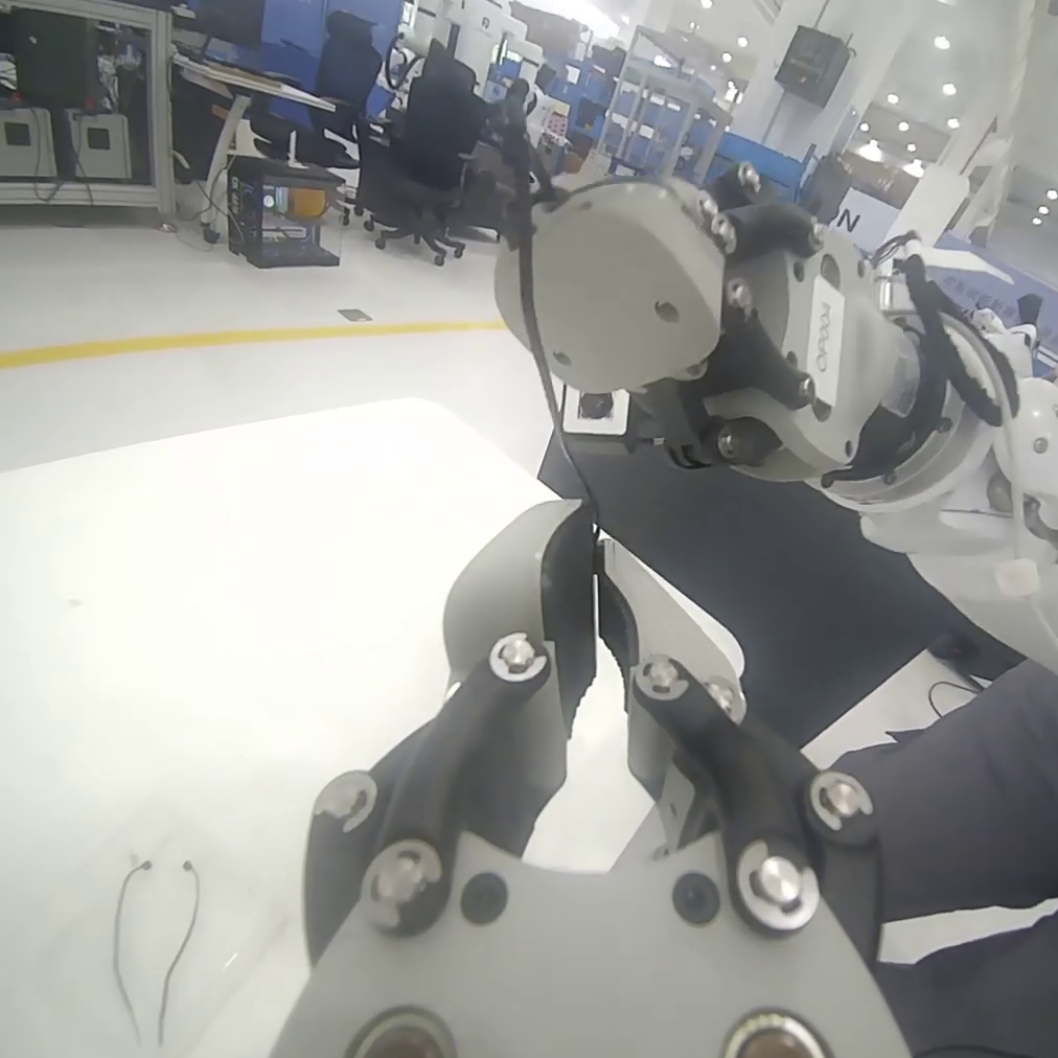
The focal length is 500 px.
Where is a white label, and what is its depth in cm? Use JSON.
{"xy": [830, 304], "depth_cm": 14.9}
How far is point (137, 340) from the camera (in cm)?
165.8
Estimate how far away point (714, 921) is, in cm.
5.7
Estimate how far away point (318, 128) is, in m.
2.938
